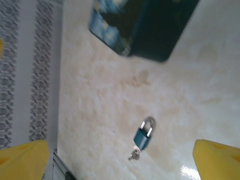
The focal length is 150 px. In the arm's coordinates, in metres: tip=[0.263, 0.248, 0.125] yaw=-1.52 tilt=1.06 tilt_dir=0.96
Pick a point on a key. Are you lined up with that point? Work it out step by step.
Key: pixel (134, 154)
Where the gripper would land if it went straight down: (207, 130)
Error right in the picture ~ -0.119 m
Error up in the picture ~ -0.052 m
Picture right, in the arm's axes = (cos(yaw), sin(yaw)) = (cos(-1.52), sin(-1.52)) = (0.051, -0.999)
Picture up, in the arm's axes = (-sin(yaw), cos(yaw)) = (0.999, 0.051)
Move = error right * picture right + error up * picture up = -0.119 * (0.051, -0.999) + (-0.052) * (0.999, 0.051) = (-0.058, 0.116) m
New position = tip + move = (0.263, 0.248) + (-0.058, 0.116) = (0.205, 0.364) m
Length of the move = sqrt((-0.058)**2 + 0.116**2) = 0.130 m
Lined up (within 0.02 m)? 0.130 >= 0.02, so no
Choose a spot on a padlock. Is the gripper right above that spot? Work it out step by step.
Padlock: pixel (143, 136)
Where the gripper would land if it went straight down: (207, 130)
Error right in the picture ~ -0.088 m
Error up in the picture ~ -0.018 m
Picture right, in the arm's axes = (cos(yaw), sin(yaw)) = (cos(-1.52), sin(-1.52)) = (0.051, -0.999)
Picture up, in the arm's axes = (-sin(yaw), cos(yaw)) = (0.999, 0.051)
Move = error right * picture right + error up * picture up = -0.088 * (0.051, -0.999) + (-0.018) * (0.999, 0.051) = (-0.022, 0.087) m
New position = tip + move = (0.263, 0.248) + (-0.022, 0.087) = (0.241, 0.335) m
Length of the move = sqrt((-0.022)**2 + 0.087**2) = 0.090 m
Lined up (within 0.02 m)? 0.090 >= 0.02, so no
